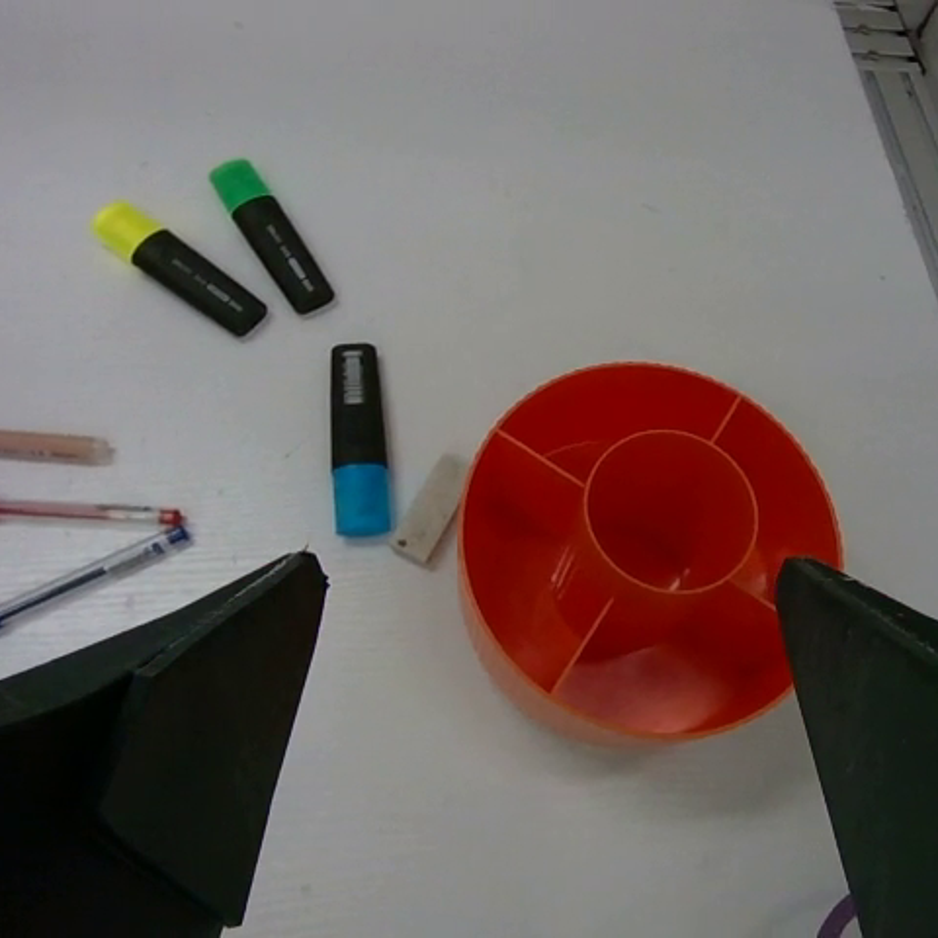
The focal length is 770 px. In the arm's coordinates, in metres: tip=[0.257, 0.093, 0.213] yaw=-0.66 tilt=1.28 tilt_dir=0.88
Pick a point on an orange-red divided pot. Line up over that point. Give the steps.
Orange-red divided pot: at (639, 499)
Going straight down, the gripper lands at: (502, 686)
Offset right in the picture: about 0.056 m
Offset up in the picture: about 0.079 m
Picture right, in the arm's axes = (cos(yaw), sin(yaw)) = (cos(-0.66), sin(-0.66)) = (0.790, -0.613)
Picture up, in the arm's axes = (-sin(yaw), cos(yaw)) = (0.613, 0.790)
Move = offset right * picture right + offset up * picture up = 0.056 * (0.790, -0.613) + 0.079 * (0.613, 0.790) = (0.093, 0.028) m
New position = tip + move = (0.257, 0.093) + (0.093, 0.028) = (0.350, 0.121) m
Distance to move = sqrt(0.093^2 + 0.028^2) = 0.097 m
Lined up before moving (within 0.02 m)? 0.097 >= 0.02, so no
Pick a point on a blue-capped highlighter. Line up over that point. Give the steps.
Blue-capped highlighter: at (358, 425)
Going straight down, the gripper lands at: (502, 686)
Offset right in the picture: about -0.072 m
Offset up in the picture: about 0.132 m
Picture right, in the arm's axes = (cos(yaw), sin(yaw)) = (cos(-0.66), sin(-0.66)) = (0.790, -0.613)
Picture up, in the arm's axes = (-sin(yaw), cos(yaw)) = (0.613, 0.790)
Move = offset right * picture right + offset up * picture up = -0.072 * (0.790, -0.613) + 0.132 * (0.613, 0.790) = (0.024, 0.148) m
New position = tip + move = (0.257, 0.093) + (0.024, 0.148) = (0.281, 0.241) m
Distance to move = sqrt(0.024^2 + 0.148^2) = 0.150 m
Lined up before moving (within 0.02 m)? 0.150 >= 0.02, so no
